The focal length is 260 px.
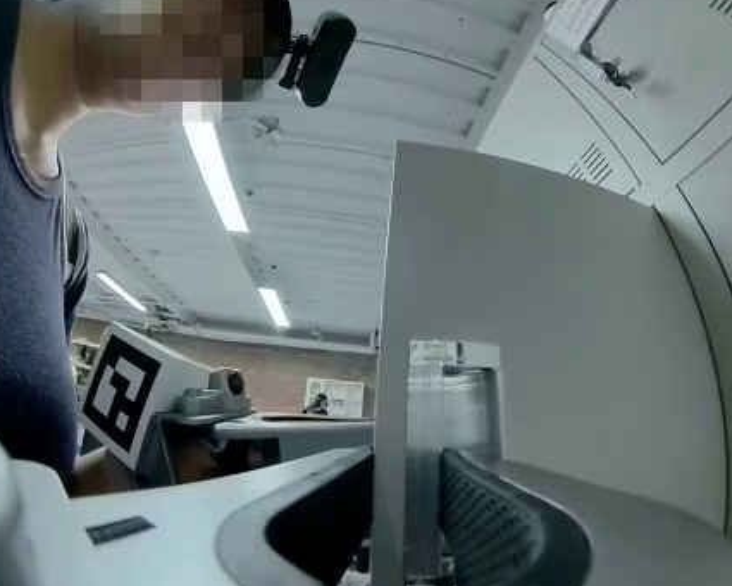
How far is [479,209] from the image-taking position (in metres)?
0.12

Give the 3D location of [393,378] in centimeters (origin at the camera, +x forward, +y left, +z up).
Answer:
(10.2, -1.1, -3.5)

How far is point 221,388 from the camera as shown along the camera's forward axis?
16.6 cm

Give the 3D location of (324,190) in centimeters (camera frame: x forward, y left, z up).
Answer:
(210.8, 34.8, 83.3)

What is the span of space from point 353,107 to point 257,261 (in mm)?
2113

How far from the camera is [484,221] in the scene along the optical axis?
119 millimetres

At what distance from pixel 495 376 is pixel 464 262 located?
0.05 m

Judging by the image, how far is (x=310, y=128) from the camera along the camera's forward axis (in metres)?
1.63

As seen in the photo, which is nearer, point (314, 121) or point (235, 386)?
point (235, 386)

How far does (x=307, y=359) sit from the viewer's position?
463.5cm

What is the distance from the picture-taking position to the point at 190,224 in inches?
98.55

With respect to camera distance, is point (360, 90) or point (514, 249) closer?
point (514, 249)

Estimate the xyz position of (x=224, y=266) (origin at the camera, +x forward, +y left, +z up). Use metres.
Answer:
(3.117, 1.733, 0.346)

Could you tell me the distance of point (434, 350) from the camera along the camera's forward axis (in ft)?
0.34

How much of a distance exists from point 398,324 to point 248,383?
16.652ft

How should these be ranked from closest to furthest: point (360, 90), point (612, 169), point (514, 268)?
point (514, 268)
point (612, 169)
point (360, 90)

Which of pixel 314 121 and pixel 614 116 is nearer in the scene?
pixel 614 116

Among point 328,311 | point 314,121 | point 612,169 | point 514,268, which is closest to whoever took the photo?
point 514,268

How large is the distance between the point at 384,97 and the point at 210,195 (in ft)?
4.27

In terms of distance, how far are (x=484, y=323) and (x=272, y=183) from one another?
7.623 ft

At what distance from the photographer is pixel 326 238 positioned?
2.63 metres

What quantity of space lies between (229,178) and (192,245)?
5.318 ft

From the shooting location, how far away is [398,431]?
9.5 centimetres
